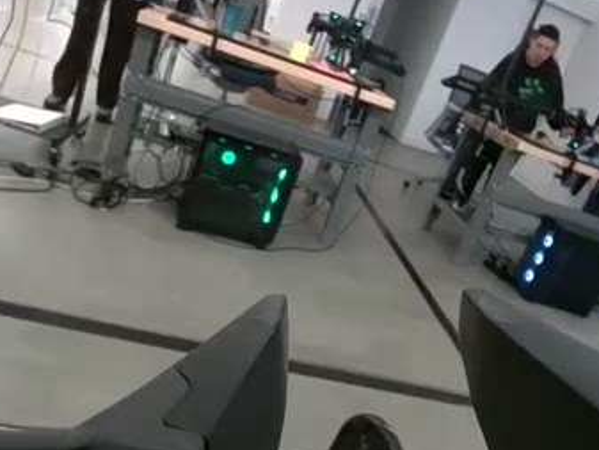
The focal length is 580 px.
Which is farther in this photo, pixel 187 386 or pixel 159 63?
pixel 159 63

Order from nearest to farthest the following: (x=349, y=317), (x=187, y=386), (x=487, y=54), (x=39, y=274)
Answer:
(x=187, y=386) → (x=39, y=274) → (x=349, y=317) → (x=487, y=54)

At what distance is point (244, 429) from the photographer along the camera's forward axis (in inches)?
2.79

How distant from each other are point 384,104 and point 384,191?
1.894 m

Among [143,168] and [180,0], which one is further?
[143,168]

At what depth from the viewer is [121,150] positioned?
8.509 feet

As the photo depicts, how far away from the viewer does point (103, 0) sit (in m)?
2.767

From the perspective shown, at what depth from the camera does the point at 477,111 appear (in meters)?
3.527

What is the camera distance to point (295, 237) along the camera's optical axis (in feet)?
9.770

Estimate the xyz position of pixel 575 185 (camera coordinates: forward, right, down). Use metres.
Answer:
(3.639, 1.777, -0.252)

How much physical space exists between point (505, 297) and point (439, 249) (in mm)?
515

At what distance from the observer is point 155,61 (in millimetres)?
2573

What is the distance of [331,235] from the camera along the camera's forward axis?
118.37 inches

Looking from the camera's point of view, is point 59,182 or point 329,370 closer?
point 329,370

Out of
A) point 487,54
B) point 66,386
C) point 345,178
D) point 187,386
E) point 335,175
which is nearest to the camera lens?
point 187,386

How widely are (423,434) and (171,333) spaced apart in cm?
87.8

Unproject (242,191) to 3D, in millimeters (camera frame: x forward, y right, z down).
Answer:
(2569, -249, -150)

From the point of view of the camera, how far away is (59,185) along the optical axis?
2583 mm

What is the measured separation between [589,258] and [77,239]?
2.733m

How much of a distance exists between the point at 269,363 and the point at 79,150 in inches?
119.93

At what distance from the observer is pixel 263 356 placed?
81mm

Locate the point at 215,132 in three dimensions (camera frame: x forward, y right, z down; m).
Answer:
(2.466, -0.353, -0.394)

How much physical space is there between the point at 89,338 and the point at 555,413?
1821mm
